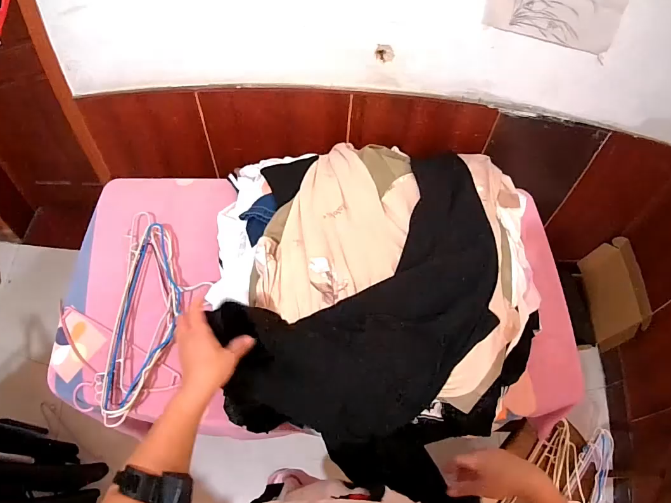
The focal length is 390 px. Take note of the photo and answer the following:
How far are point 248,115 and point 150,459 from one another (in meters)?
0.855

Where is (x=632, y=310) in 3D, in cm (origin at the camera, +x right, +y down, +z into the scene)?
(125.9, 27.1, 129.0)

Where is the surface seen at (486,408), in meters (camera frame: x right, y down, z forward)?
(0.268, 0.282, 0.620)

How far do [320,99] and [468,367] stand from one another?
71.1 cm

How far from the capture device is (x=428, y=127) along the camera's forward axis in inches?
39.22

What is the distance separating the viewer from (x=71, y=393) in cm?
65.2

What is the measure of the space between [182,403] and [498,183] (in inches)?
33.14

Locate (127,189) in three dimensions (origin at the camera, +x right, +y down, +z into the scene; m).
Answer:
(-0.570, -0.165, 0.952)

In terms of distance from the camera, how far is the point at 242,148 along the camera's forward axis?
1.071m

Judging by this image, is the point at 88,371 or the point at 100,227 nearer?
the point at 88,371

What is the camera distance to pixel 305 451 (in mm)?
1469

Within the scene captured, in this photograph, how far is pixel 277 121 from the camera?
98.3 centimetres

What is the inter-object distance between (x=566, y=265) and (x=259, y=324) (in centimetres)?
157.6

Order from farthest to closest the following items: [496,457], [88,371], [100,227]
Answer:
1. [100,227]
2. [88,371]
3. [496,457]

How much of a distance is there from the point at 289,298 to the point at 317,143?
22.51 inches

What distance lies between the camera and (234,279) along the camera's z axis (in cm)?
72.5

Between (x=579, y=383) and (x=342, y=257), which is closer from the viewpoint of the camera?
(x=342, y=257)

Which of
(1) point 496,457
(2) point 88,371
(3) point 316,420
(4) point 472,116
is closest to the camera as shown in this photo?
(1) point 496,457

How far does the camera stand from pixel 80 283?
78.2 cm

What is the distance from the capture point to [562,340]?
0.744m

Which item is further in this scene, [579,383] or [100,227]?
[100,227]

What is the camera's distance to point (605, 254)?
1.458m

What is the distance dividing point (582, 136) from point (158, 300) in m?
1.210
